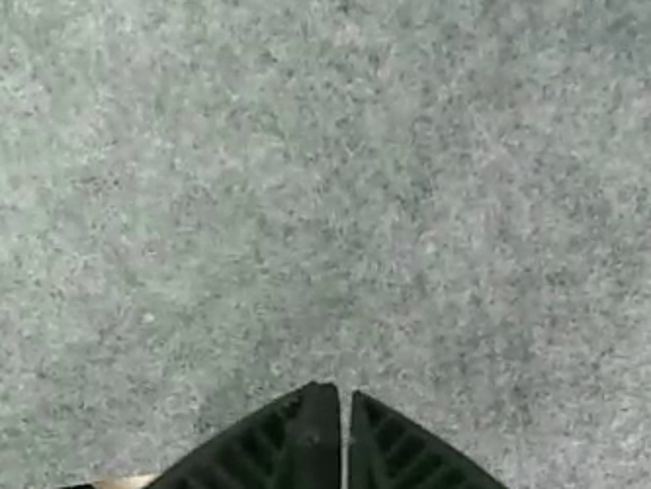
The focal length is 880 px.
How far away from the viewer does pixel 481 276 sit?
0.698 feet

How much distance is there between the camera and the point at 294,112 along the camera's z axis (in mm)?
202

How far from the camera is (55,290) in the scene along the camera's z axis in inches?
8.73

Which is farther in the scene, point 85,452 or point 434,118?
point 85,452

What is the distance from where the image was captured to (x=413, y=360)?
0.220m

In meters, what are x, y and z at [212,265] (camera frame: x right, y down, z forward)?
(-0.027, 0.005, 0.216)

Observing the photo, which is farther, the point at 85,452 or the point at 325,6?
the point at 85,452

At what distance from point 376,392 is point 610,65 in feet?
0.319

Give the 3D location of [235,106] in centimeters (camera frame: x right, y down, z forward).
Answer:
(-2.0, -3.1, 20.3)

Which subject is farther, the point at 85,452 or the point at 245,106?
the point at 85,452

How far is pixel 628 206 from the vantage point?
0.671 feet

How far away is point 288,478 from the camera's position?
0.116 meters

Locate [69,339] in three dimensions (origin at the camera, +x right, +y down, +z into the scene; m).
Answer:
(-0.063, 0.024, 0.225)

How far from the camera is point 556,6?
0.191m

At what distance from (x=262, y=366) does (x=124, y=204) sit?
0.170ft

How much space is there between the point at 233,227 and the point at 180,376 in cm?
4.2

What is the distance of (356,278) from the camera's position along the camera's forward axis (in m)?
0.214

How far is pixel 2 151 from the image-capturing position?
21.1 cm

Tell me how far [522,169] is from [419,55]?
36 mm

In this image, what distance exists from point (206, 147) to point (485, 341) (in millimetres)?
83

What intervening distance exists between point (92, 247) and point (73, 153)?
2.3 centimetres
